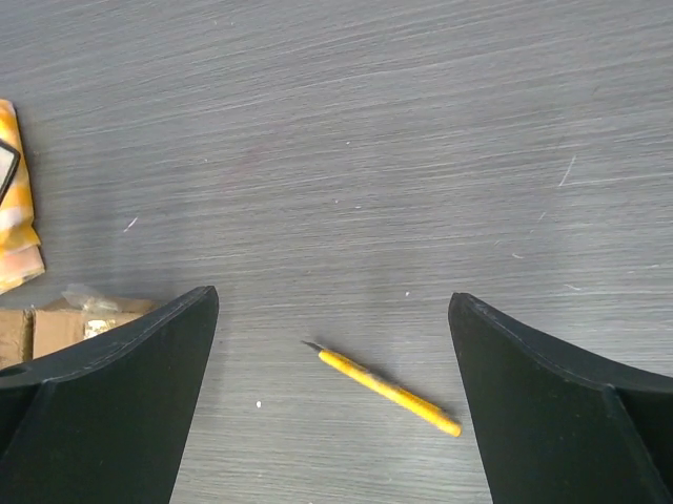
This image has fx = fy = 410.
[INFO] the knife left/right of gripper: Right
[INFO] remaining stroke from fingertips to the knife: 0.05 metres
